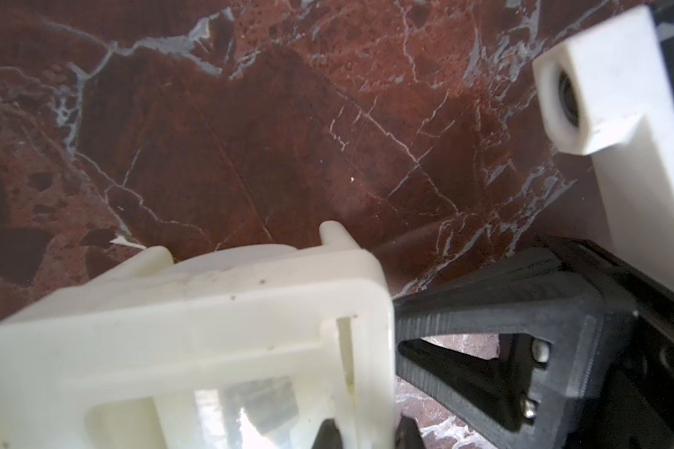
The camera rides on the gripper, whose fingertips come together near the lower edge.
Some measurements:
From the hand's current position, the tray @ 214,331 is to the left.
